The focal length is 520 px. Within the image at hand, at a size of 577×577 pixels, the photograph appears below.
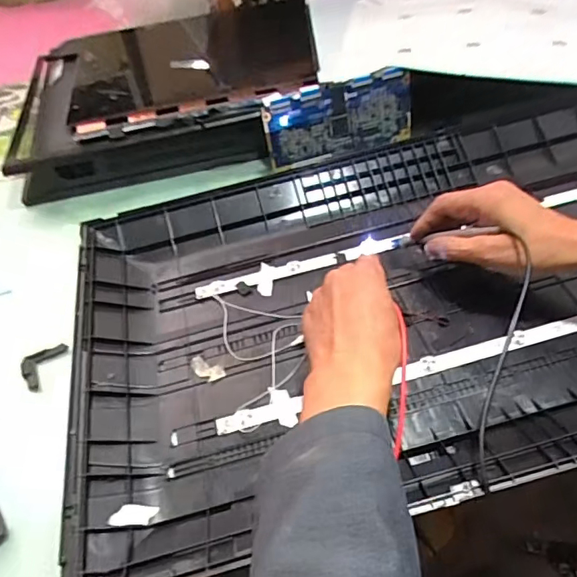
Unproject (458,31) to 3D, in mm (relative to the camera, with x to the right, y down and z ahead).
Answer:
(273, -412, 827)

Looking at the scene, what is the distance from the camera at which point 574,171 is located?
604 millimetres

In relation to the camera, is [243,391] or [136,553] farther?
[243,391]

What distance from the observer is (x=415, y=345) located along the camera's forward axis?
0.481m

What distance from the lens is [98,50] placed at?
1265 millimetres

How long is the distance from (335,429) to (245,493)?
0.471 ft

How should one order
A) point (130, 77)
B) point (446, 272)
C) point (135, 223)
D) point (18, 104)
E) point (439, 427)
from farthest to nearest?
point (130, 77) > point (18, 104) > point (135, 223) > point (446, 272) > point (439, 427)

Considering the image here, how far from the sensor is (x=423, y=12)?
2.835 ft

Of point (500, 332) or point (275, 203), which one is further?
point (275, 203)

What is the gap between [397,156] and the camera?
632 millimetres

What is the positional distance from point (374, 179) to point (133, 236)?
29.5 centimetres

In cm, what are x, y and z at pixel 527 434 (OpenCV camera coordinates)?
(18.4, 11.2, 39.7)

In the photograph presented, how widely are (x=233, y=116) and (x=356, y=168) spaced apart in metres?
0.190

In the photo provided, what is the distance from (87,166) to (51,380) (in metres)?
0.313

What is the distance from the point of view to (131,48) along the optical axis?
4.097 feet

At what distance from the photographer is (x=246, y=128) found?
2.317ft

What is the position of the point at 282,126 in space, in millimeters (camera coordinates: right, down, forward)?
(-8, -208, 658)

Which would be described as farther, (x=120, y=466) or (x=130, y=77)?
(x=130, y=77)

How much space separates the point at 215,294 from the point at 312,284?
105 millimetres

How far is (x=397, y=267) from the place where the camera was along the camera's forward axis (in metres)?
0.545

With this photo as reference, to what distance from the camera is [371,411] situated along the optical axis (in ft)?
1.055

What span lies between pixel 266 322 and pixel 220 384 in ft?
0.267

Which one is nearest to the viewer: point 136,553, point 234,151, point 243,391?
point 136,553
